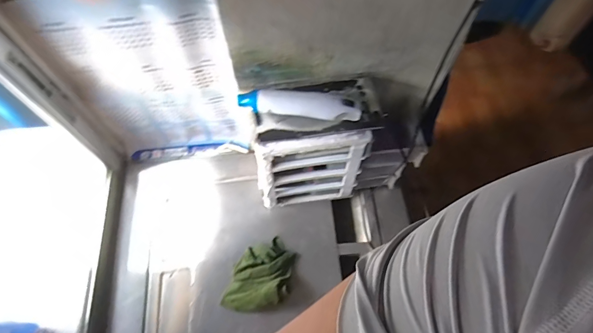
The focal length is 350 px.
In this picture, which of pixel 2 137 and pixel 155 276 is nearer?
pixel 155 276

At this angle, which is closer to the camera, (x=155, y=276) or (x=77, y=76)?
(x=77, y=76)

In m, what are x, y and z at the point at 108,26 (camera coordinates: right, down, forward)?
(-0.308, -0.230, 0.570)

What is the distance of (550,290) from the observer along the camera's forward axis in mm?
123

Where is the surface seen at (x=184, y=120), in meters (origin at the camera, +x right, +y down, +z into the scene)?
(-0.264, -0.108, 0.816)

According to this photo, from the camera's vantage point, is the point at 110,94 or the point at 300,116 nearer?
the point at 300,116

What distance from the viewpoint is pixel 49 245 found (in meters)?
0.78

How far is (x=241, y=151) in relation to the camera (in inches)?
35.22

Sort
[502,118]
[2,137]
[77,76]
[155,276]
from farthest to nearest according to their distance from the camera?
[502,118] > [2,137] > [155,276] > [77,76]

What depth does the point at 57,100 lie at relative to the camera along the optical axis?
648mm

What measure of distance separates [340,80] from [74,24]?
0.47 metres

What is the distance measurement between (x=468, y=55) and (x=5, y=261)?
1934 millimetres

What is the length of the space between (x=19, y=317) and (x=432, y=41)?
0.95m

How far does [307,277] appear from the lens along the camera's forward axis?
0.76 m

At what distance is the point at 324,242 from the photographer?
2.612 ft

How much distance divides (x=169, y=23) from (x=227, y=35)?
98 millimetres

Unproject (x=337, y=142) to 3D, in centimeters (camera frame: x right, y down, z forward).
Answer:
(7.5, -4.3, 62.9)

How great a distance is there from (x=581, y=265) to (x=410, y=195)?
1.40 m

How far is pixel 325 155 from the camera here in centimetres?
66.9

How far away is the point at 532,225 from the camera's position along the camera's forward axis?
0.14m

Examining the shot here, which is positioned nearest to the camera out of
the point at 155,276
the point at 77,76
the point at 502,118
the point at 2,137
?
the point at 77,76

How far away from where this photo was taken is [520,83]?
1.67 m

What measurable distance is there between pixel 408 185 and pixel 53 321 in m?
1.24
